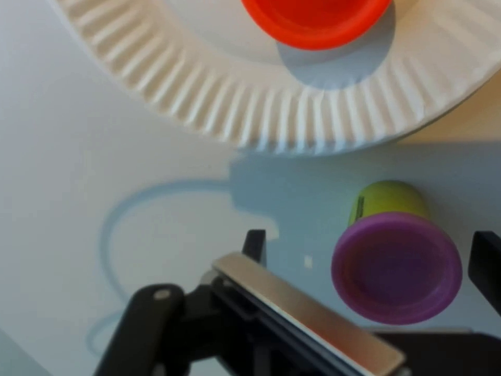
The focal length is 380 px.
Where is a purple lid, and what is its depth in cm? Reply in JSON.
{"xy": [396, 268], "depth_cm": 15.7}
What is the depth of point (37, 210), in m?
0.24
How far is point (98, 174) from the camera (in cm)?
22.5
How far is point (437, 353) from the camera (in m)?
0.09
